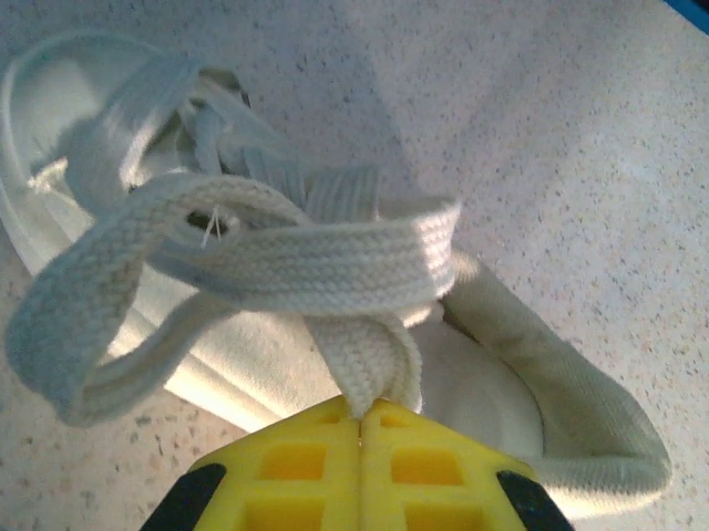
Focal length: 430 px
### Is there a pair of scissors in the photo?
No, there are no scissors in the photo.

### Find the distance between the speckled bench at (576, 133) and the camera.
30.4 cm

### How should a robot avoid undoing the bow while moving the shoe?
It should grip the body of the shoe rather than pull on a loose lace end.

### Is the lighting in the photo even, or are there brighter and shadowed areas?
The lighting is uneven, with some brightly lit areas and others in shadow.

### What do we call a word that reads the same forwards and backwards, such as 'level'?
It is called a palindrome.

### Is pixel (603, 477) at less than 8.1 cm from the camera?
no

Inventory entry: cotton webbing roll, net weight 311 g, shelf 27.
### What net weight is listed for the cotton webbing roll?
The listed net weight is 311 g.

